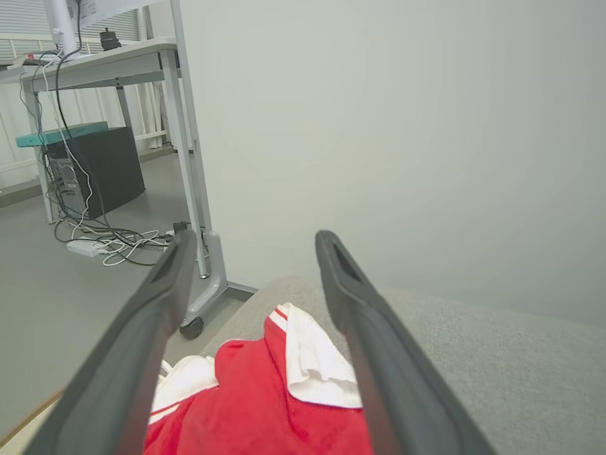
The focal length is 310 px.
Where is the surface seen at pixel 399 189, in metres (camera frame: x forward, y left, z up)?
(0.625, -0.188, 0.074)

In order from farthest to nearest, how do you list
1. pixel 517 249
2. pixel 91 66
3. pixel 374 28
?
pixel 91 66
pixel 517 249
pixel 374 28

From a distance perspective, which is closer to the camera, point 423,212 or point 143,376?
point 143,376

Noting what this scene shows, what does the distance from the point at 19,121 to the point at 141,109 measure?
4.069 ft

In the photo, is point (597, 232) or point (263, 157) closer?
point (597, 232)

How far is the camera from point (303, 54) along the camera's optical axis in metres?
0.583

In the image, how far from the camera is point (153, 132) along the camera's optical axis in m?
3.078

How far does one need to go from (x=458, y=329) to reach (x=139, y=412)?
0.354 metres

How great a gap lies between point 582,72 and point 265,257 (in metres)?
0.689

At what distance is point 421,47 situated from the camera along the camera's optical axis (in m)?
0.518

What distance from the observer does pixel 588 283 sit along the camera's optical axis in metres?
0.570

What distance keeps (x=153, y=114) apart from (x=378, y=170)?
10.237ft

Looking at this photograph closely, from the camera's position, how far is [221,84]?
668 millimetres

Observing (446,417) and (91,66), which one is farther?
(91,66)

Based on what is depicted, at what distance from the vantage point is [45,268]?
3.717 ft

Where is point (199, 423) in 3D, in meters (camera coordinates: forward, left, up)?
(0.192, 0.066, -0.126)

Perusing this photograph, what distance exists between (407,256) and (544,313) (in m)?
0.257

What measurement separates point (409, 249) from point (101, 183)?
1.569 metres

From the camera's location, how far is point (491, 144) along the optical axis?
540mm

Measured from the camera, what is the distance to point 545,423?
0.799 ft

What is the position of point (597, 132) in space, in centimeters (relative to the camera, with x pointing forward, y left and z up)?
(48.4, -43.3, 14.1)

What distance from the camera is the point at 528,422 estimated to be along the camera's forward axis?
0.244 meters

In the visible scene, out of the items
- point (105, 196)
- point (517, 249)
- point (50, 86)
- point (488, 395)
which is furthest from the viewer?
point (105, 196)
